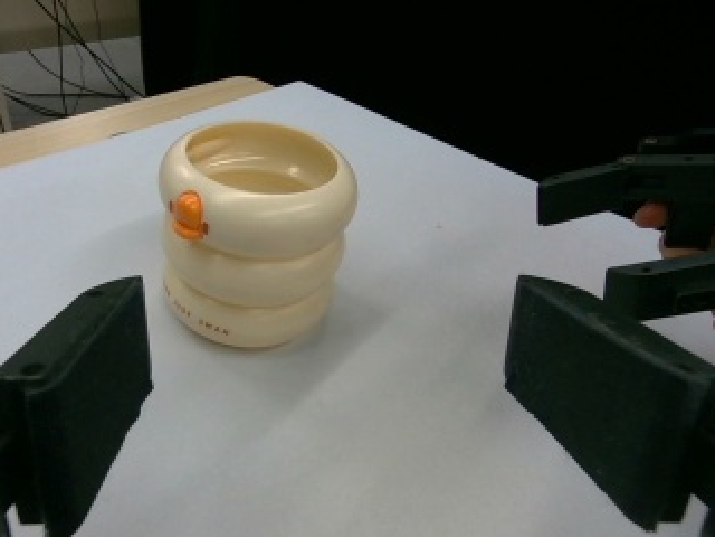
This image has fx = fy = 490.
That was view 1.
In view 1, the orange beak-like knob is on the left.
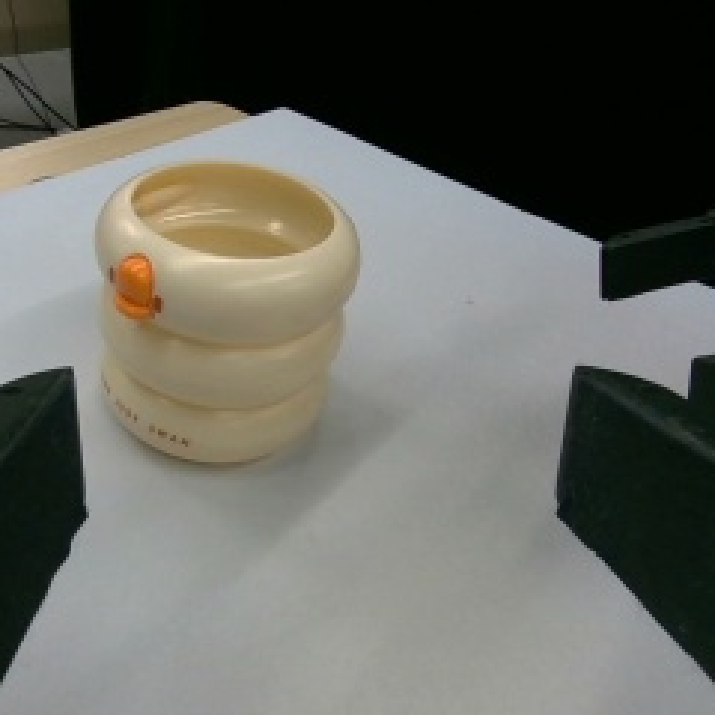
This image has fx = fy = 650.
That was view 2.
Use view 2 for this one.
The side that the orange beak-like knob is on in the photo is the left.
